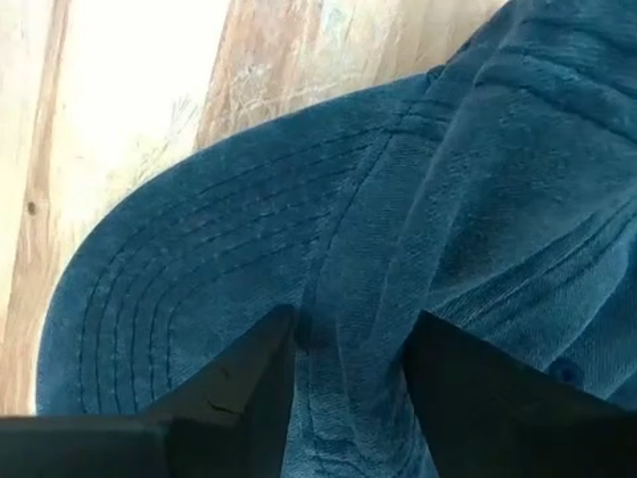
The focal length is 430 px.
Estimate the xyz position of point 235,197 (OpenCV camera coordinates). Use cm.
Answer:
(-2.2, -1.1, 11.3)

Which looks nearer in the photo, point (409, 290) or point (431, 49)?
point (409, 290)

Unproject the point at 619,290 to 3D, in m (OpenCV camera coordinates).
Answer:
(0.083, 0.014, 0.121)

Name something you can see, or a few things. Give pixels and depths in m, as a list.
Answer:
- hat [205, 227]: 0.113 m

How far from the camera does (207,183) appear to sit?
0.372 feet

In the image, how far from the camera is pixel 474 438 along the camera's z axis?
0.226 ft

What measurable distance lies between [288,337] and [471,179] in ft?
0.187

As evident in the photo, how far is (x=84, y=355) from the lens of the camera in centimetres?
11.5

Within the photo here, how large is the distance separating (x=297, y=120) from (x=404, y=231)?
0.133 feet

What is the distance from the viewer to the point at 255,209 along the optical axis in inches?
4.45

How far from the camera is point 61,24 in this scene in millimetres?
119

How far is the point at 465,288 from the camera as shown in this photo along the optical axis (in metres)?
0.108

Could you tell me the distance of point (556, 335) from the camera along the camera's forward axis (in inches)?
4.63

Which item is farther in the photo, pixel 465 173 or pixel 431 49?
pixel 431 49

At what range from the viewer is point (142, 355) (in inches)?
4.57

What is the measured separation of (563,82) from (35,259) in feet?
0.521

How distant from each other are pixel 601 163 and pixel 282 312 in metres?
0.083

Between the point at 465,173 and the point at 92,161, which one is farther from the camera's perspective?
the point at 92,161
